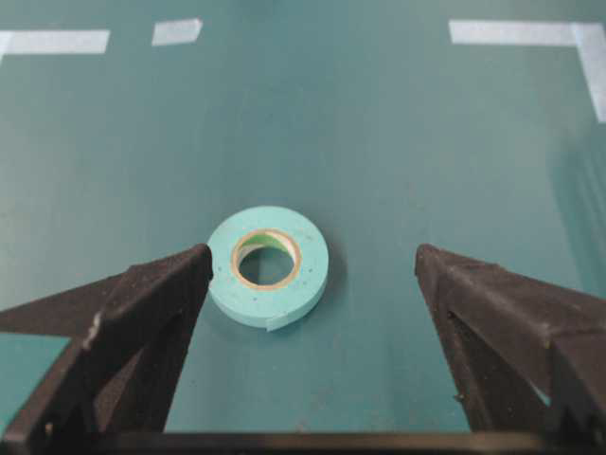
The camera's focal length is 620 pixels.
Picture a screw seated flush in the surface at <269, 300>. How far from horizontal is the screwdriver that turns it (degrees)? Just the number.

87

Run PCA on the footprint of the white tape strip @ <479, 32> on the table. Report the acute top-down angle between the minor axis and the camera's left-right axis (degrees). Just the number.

88

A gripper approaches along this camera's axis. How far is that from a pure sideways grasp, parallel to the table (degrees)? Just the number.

59

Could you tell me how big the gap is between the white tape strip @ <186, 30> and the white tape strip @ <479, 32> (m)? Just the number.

0.140

